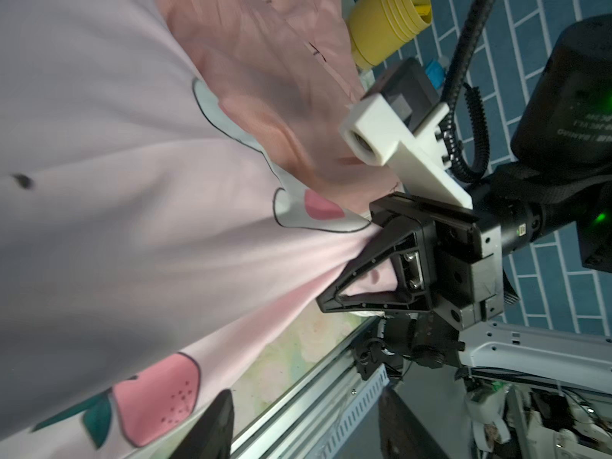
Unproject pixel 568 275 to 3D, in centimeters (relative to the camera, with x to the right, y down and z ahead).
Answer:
(54.6, 9.0, 52.3)

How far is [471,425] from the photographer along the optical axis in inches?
25.63

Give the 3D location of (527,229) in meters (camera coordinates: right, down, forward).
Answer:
(0.149, 0.000, 0.170)

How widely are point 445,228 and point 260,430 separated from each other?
30.8cm

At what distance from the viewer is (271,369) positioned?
327 mm

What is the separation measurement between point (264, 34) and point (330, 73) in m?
0.10

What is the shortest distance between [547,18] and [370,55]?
0.32 meters

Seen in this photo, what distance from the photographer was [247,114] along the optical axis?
25.5cm

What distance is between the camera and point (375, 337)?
0.42 metres

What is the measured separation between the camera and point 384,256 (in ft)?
0.53

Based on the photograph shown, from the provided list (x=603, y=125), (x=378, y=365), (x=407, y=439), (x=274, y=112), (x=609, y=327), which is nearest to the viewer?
(x=407, y=439)

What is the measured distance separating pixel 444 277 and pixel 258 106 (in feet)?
0.73

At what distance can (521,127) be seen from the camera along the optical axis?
16.7 centimetres

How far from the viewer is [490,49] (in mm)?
538

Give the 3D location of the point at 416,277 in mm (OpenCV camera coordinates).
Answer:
(73, 30, 168)

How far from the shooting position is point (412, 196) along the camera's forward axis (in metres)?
0.18

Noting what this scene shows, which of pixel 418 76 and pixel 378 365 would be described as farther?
pixel 378 365

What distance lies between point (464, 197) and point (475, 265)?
0.129ft

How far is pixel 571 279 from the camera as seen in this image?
1.713 feet

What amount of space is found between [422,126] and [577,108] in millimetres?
76

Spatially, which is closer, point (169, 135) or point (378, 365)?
point (169, 135)

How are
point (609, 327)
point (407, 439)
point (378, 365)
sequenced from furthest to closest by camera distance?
point (609, 327)
point (378, 365)
point (407, 439)

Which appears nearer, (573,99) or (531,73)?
(573,99)
